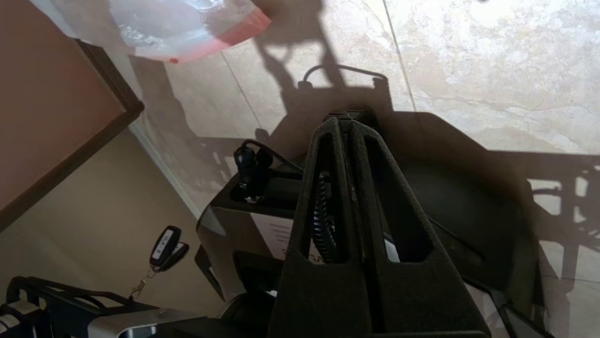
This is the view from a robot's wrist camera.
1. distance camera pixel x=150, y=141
about 100.3 cm
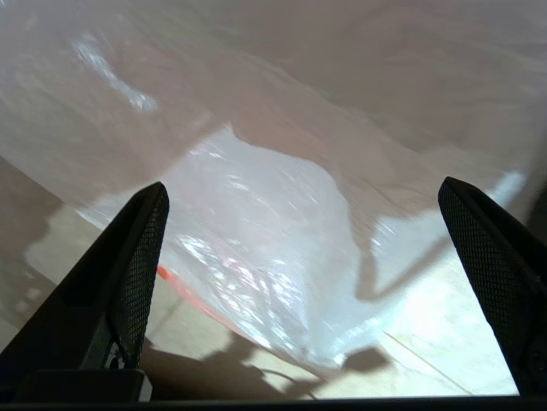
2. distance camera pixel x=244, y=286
about 39.2 cm
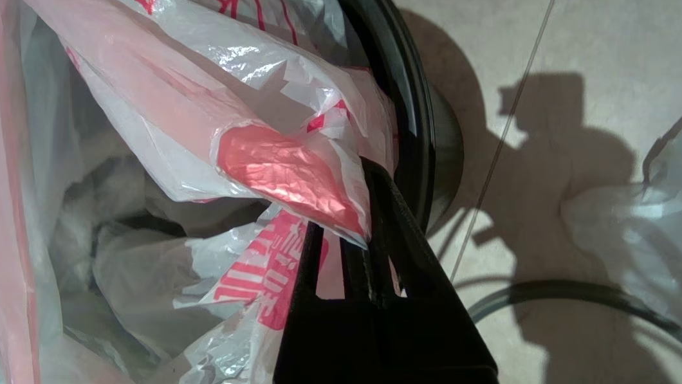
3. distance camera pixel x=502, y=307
about 40.1 cm
